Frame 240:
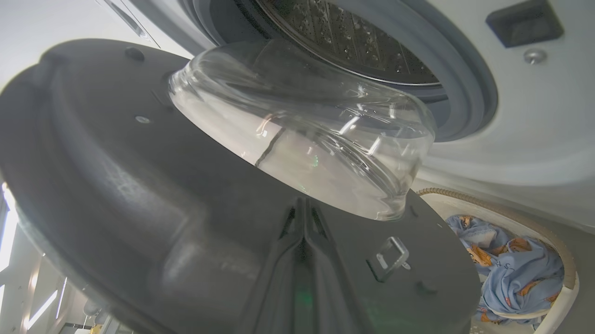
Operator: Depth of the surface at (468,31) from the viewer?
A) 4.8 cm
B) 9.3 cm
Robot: B
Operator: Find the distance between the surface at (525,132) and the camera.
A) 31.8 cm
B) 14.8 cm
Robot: B
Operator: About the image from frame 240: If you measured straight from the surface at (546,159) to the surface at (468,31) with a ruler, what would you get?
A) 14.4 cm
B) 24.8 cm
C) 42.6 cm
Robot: A
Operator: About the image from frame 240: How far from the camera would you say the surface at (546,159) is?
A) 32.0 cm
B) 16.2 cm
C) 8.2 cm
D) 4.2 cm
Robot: B
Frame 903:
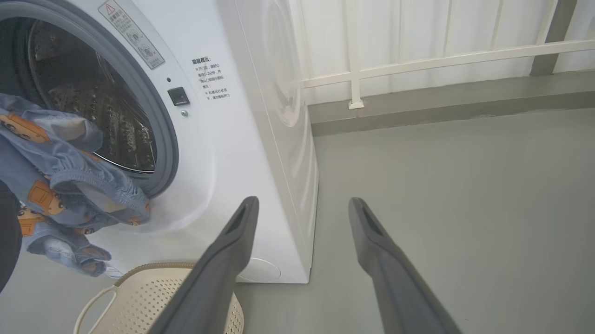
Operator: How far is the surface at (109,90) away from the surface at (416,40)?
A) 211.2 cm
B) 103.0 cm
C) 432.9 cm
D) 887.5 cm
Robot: B
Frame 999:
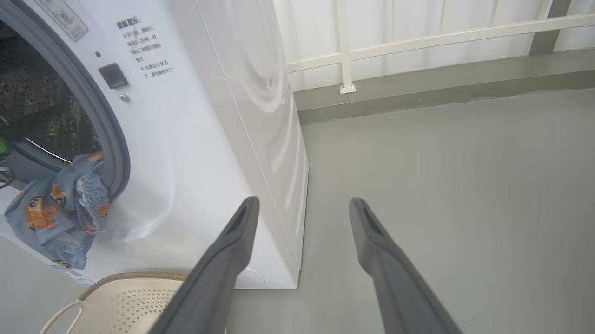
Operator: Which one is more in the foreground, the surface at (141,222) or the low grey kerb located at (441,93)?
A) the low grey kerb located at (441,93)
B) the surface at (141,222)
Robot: B
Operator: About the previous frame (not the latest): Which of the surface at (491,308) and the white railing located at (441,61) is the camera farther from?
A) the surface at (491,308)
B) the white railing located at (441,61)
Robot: B
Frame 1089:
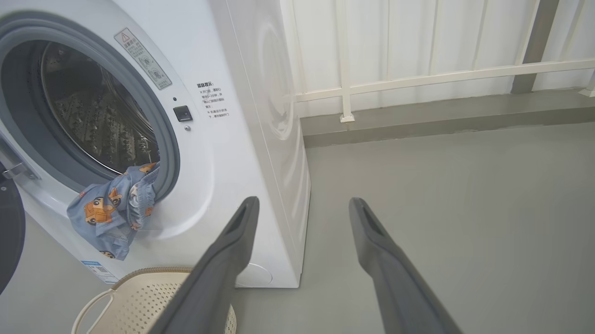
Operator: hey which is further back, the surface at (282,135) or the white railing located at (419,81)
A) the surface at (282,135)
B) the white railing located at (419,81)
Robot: B
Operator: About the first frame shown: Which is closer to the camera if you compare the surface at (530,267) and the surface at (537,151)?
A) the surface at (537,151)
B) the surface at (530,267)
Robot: A
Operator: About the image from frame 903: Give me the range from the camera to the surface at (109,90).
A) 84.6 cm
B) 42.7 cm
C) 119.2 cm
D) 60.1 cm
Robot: B
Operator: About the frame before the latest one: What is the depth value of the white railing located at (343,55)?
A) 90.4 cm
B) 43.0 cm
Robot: A
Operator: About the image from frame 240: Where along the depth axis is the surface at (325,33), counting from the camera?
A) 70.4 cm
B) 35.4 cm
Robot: B
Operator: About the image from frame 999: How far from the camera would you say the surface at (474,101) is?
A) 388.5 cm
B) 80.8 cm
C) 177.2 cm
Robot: B
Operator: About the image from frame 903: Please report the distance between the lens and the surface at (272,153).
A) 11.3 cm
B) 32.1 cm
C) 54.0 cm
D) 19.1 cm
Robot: B
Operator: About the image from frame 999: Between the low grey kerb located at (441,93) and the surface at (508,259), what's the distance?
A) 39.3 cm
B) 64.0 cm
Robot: B
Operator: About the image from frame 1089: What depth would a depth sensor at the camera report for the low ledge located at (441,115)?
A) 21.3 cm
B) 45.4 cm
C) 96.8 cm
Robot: C
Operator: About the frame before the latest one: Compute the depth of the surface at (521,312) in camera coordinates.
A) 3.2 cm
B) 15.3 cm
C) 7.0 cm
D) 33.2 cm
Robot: D
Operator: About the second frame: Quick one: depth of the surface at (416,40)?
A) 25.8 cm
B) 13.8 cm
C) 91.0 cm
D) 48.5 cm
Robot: C
